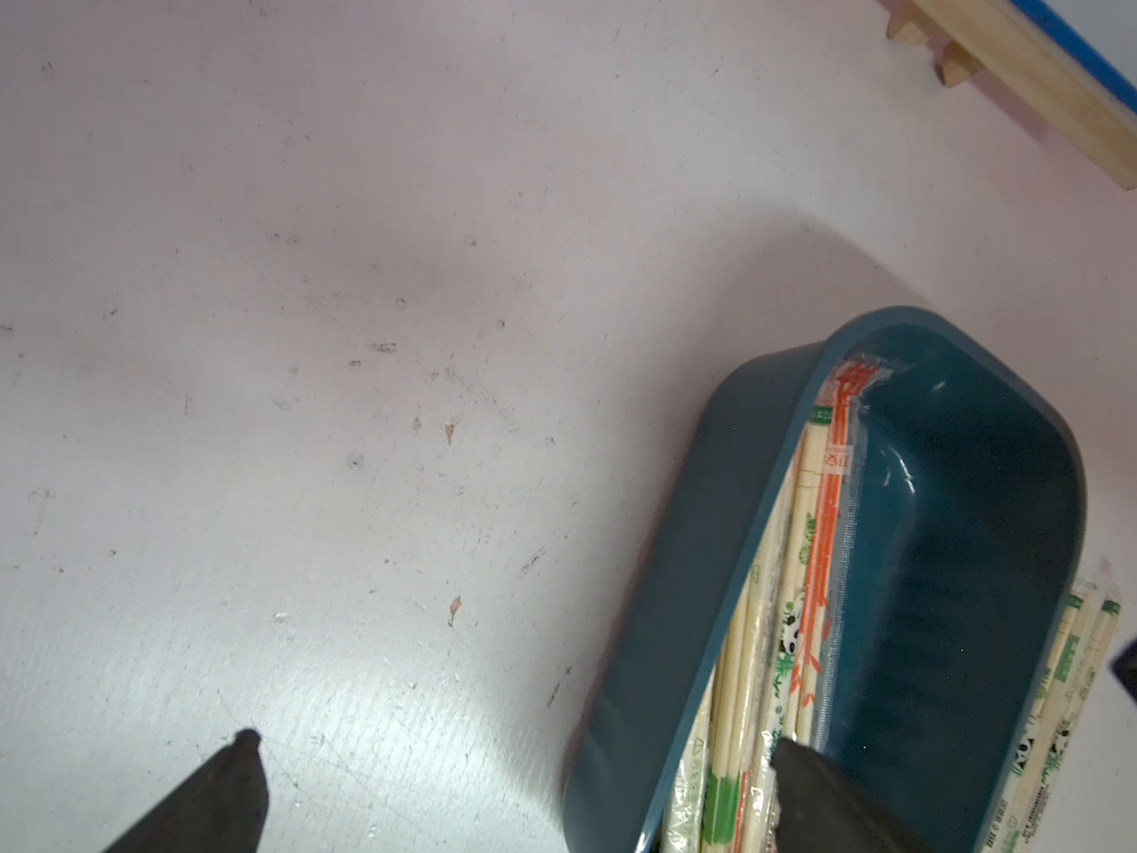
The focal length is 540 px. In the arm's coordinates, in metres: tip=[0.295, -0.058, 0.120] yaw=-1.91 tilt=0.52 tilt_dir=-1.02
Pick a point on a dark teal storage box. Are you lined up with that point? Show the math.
Dark teal storage box: pixel (970, 523)
Spot straight below the gripper: (411, 601)
Offset right in the image ~ 0.257 m
Offset up in the image ~ 0.016 m
Image right, in the arm's axes = (cos(yaw), sin(yaw)) = (cos(-1.91), sin(-1.91)) = (-0.333, -0.943)
Image up, in the arm's axes = (-sin(yaw), cos(yaw)) = (0.943, -0.333)
Move = offset right * image right + offset up * image up = 0.257 * (-0.333, -0.943) + 0.016 * (0.943, -0.333) = (-0.070, -0.248) m
Target = tip + move = (0.295, -0.058) + (-0.070, -0.248) = (0.225, -0.306) m
Distance to move = sqrt((-0.070)**2 + (-0.248)**2) = 0.258 m
Lined up (within 0.02 m)? 0.258 >= 0.02, so no
